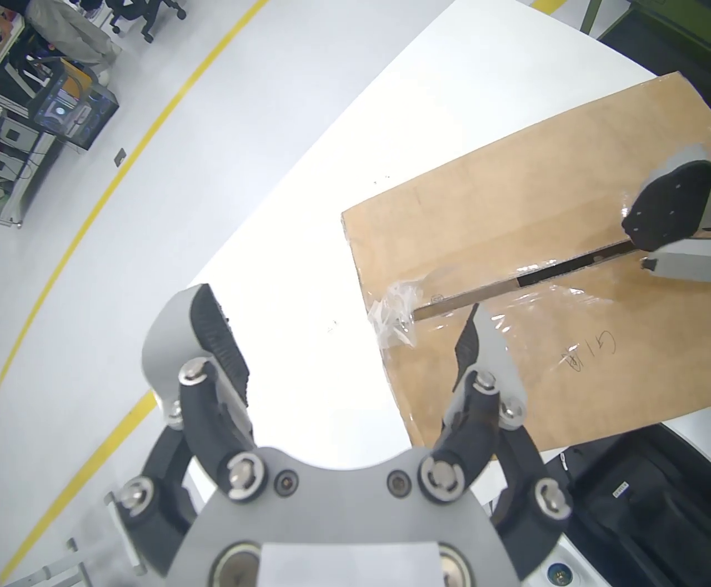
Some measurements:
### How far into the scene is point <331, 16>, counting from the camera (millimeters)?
I'd say 1277 millimeters.

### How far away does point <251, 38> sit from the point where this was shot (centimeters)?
Maybe 145.3 centimeters.

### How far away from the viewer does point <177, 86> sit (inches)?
Roughly 64.3 inches.

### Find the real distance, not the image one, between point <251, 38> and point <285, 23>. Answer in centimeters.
roughly 23.1 centimeters

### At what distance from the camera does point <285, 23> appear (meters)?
Point <285, 23> sits about 1.379 meters away.

